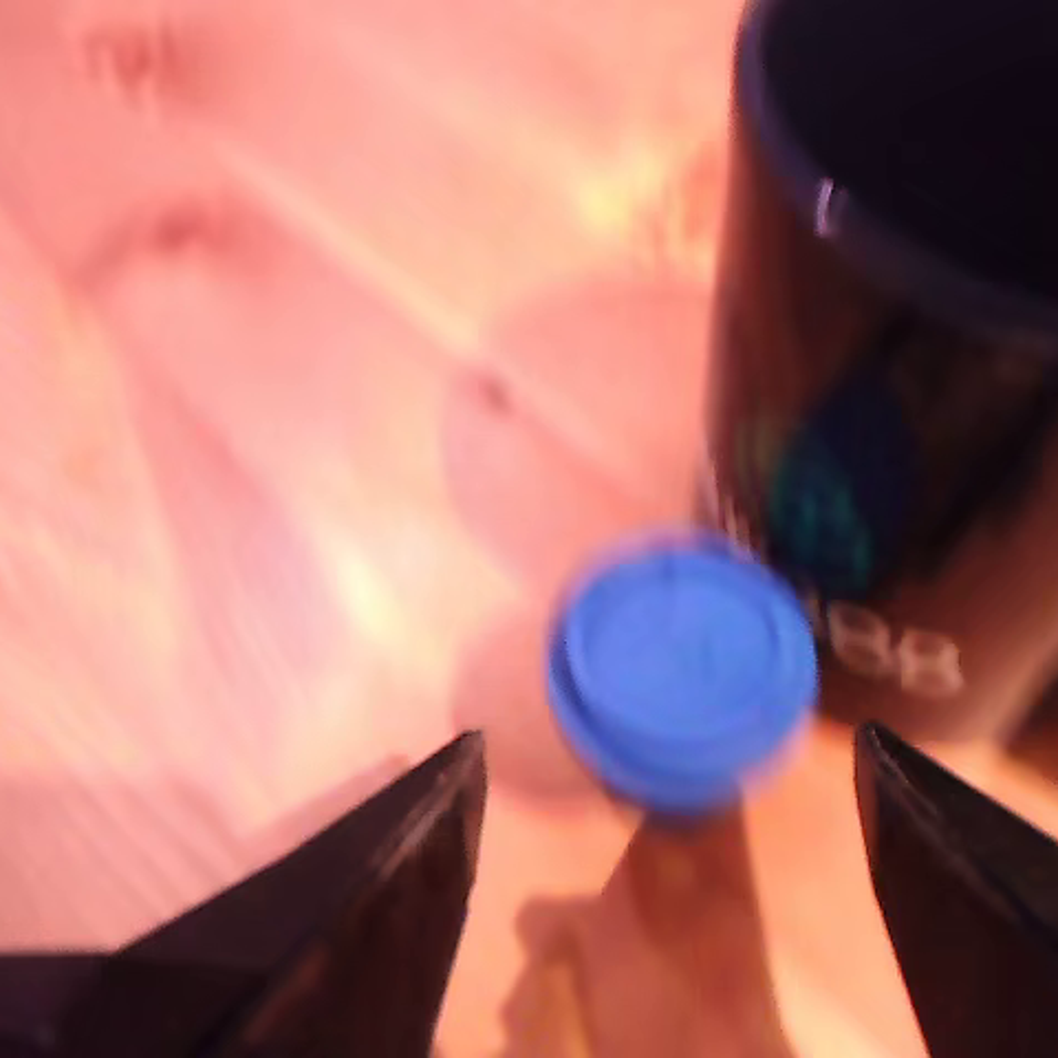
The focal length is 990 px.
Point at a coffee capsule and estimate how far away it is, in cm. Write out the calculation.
Location: (684, 673)
Opposite edges: (581, 578), (773, 760)
Size in pixels = sqrt((773 - 581)^2 + (760 - 578)^2) = 265 px
Real size ≈ 3.6 cm
Depth = focal length * real size / size in pixels = 990 * 3.6 / 265 = 13.4 cm
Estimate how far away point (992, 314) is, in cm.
9.7
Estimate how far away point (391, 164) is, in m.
0.271
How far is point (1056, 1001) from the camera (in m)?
0.076
